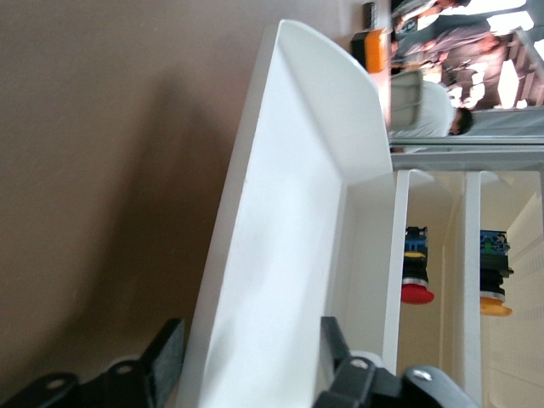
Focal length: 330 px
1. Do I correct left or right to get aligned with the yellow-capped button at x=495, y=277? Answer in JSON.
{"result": "right"}
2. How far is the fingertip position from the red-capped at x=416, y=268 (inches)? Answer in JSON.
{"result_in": 9.2}
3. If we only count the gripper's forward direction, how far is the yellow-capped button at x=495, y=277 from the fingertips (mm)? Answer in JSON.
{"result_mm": 145}
